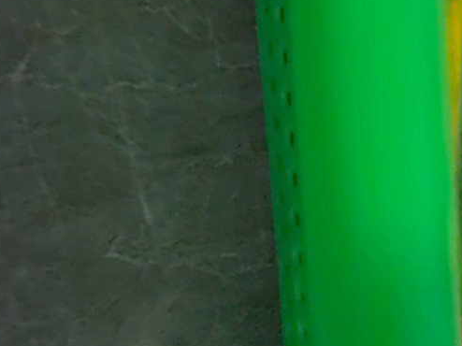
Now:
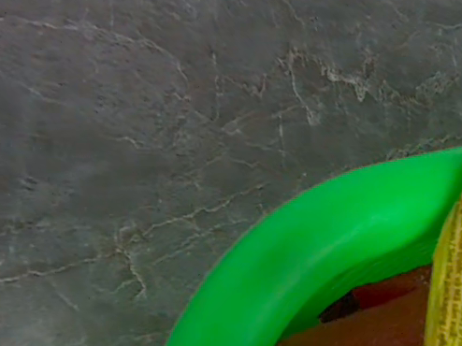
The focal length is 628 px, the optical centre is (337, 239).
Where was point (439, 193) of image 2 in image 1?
out of view
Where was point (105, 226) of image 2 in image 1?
out of view
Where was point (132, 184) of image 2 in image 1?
out of view
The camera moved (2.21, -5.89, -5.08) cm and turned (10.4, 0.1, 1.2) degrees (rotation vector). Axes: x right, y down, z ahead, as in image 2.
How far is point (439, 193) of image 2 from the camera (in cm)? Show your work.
In image 1: out of view, so can't triangulate
Depth by eye ≈ 14.3 cm
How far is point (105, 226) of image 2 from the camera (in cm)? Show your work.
In image 1: out of view, so can't triangulate
Depth by eye ≈ 19.6 cm
